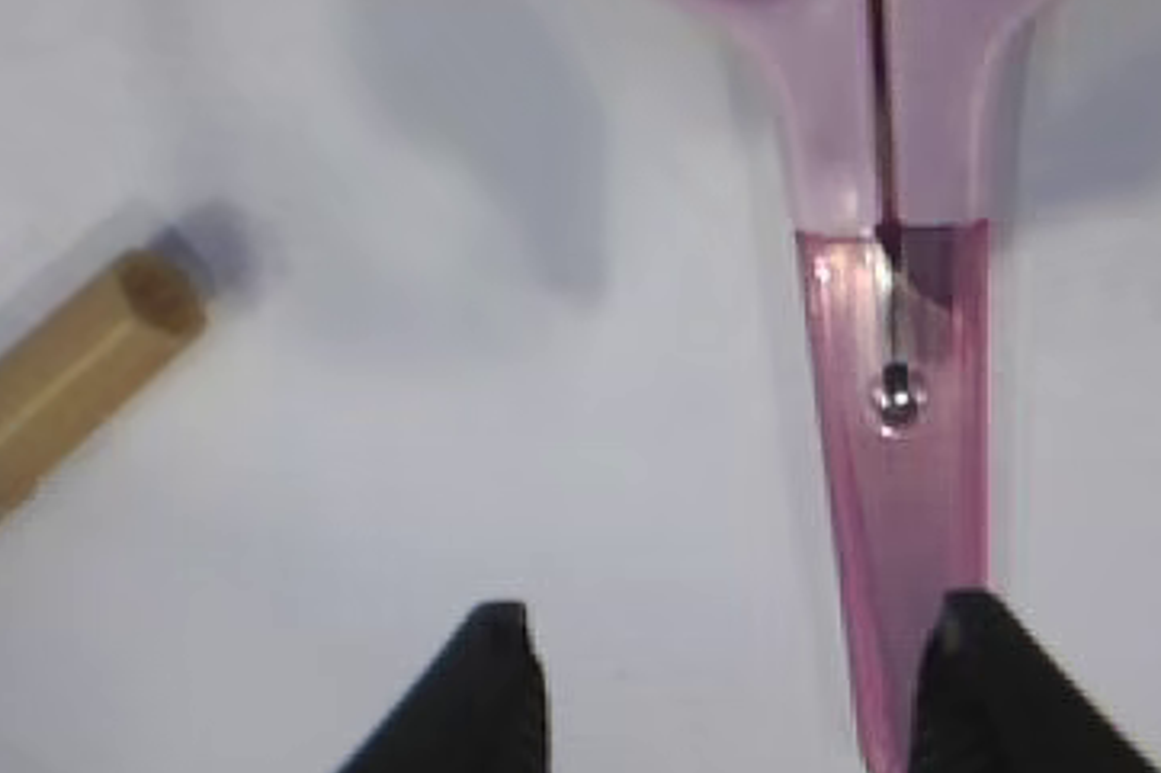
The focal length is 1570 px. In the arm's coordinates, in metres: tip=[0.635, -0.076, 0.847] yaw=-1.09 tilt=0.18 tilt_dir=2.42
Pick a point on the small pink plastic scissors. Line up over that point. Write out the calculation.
Small pink plastic scissors: at (883, 181)
Where the gripper would land: (784, 345)
Offset right in the picture ≈ 0.009 m
Offset up in the picture ≈ 0.020 m
Picture right, in the arm's axes = (cos(yaw), sin(yaw)) = (cos(-1.09), sin(-1.09)) = (0.462, -0.887)
Picture up, in the arm's axes = (-sin(yaw), cos(yaw)) = (0.887, 0.462)
Move = offset right × picture right + offset up × picture up = 0.009 × (0.462, -0.887) + 0.020 × (0.887, 0.462) = (0.022, 0.001) m
New position = tip + move = (0.635, -0.076) + (0.022, 0.001) = (0.657, -0.075) m
Length of the move = √(0.022² + 0.001²) = 0.022 m
Already lined up (within 0.02 m)? 0.022 ≥ 0.02, so no
